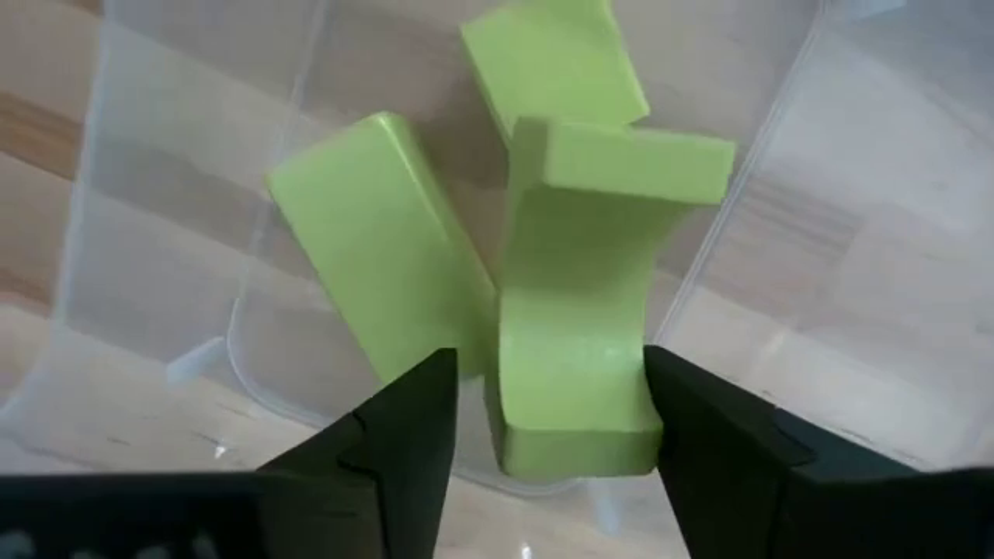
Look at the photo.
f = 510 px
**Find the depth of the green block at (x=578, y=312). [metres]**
0.096 meters

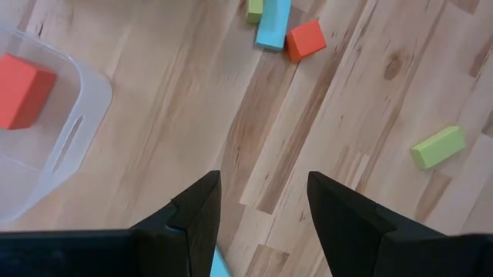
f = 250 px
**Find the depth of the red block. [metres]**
0.219 meters

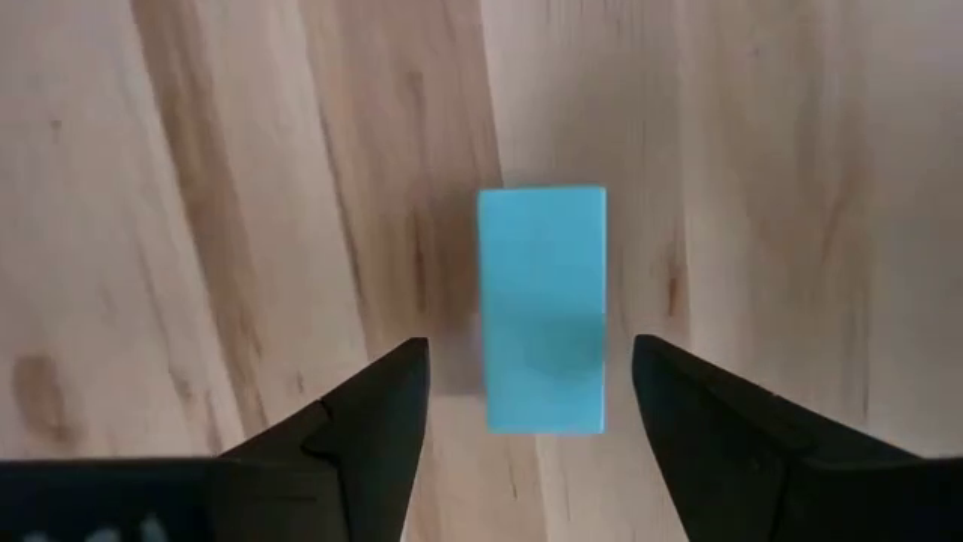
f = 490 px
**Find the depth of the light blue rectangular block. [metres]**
0.116 meters

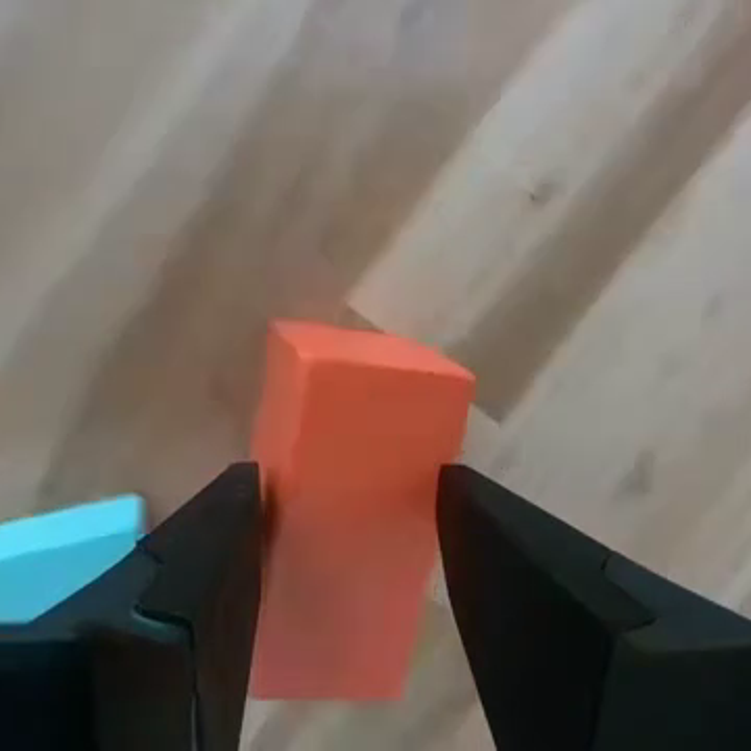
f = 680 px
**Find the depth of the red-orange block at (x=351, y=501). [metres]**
0.106 meters

